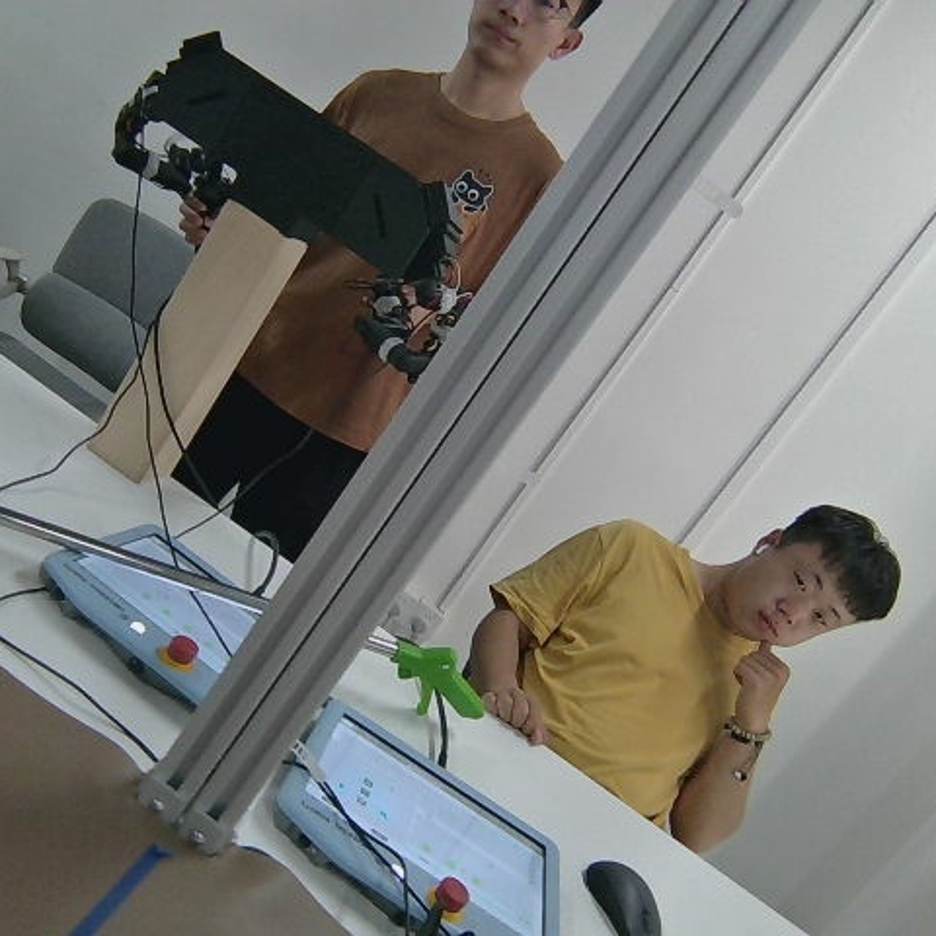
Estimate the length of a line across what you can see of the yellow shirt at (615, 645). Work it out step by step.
True size ≈ 41.7 cm
Opposite edges: (550, 553), (697, 760)
Size in the image = √((697 - 550)² + (760 - 553)²) = 254 px
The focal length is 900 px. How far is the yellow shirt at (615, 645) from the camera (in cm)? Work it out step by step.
Distance from the camera = focal length · true size / size in the image = 900 · 41.7 / 254 = 147.8 cm
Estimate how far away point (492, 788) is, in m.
1.081
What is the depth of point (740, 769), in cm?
145.4
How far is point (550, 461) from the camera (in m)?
2.428
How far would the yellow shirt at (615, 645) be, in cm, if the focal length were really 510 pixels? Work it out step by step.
Distance from the camera = focal length · true size / size in the image = 510 · 41.7 / 254 = 83.7 cm
